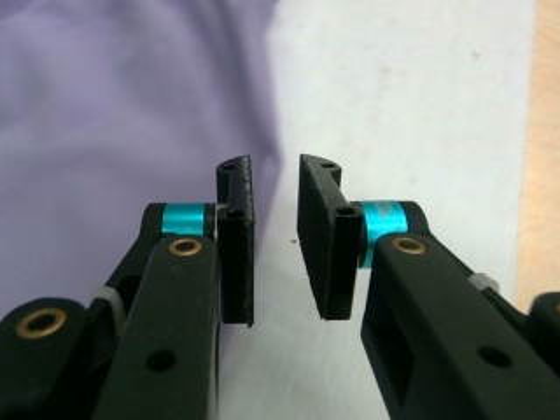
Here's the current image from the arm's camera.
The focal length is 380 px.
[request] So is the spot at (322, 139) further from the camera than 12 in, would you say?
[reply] no
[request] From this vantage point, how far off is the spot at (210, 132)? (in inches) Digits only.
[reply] 5.9
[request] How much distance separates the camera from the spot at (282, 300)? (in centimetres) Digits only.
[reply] 12.6
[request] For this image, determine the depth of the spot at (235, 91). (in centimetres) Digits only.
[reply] 16.0
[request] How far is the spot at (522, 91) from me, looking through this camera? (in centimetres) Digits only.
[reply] 17.5
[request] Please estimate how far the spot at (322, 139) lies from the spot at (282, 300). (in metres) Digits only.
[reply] 0.067
